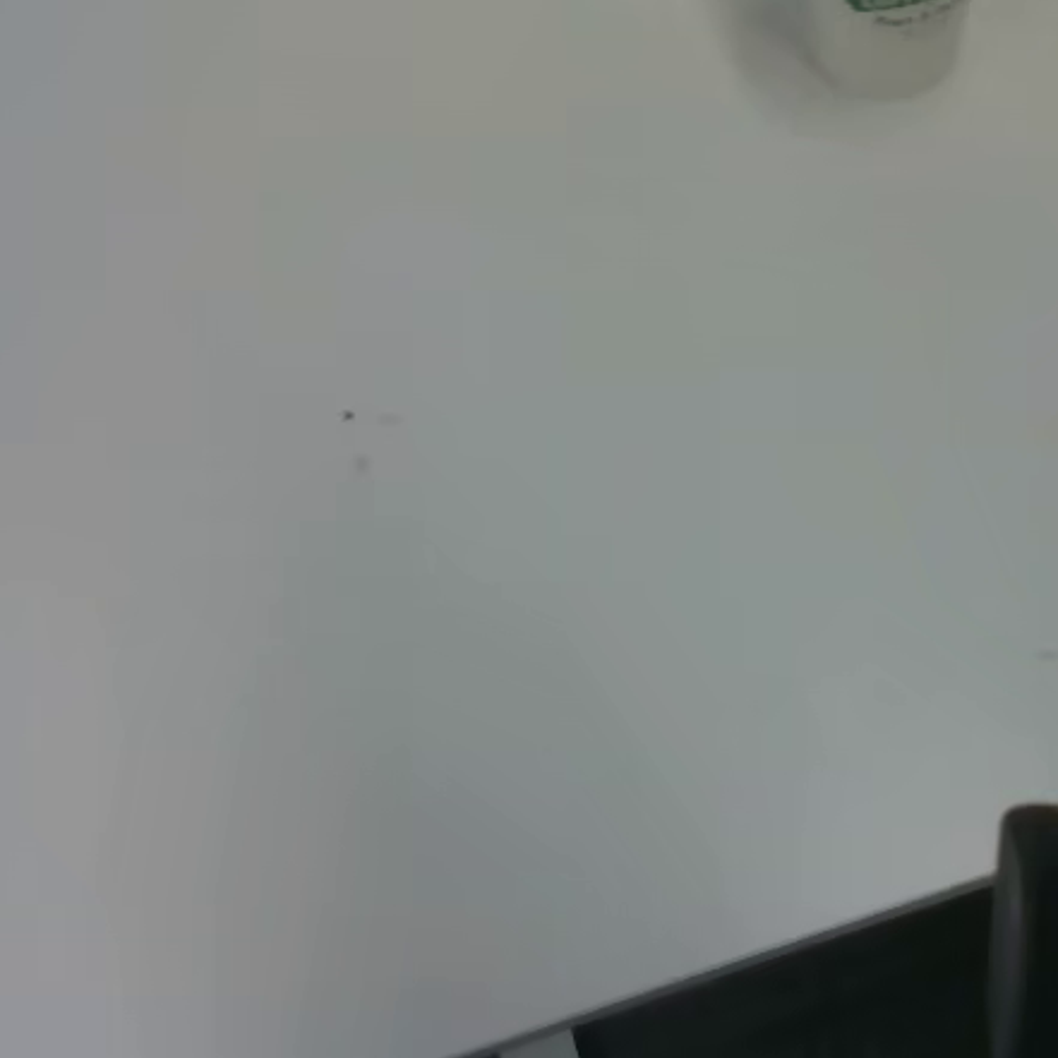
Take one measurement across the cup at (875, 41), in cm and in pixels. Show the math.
True size ≈ 6.2 cm
Endpoints: (807, 41), (958, 41)
Apparent size = 958 − 807 = 151 px
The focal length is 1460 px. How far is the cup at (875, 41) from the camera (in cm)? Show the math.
Depth = focal length × true size / apparent size = 1460 × 6.2 / 151 = 59.9 cm
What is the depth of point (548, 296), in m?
0.572
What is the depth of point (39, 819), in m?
0.500
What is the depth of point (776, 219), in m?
0.581
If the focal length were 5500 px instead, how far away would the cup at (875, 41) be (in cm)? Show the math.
Depth = focal length × true size / apparent size = 5500 × 6.2 / 151 = 225.8 cm
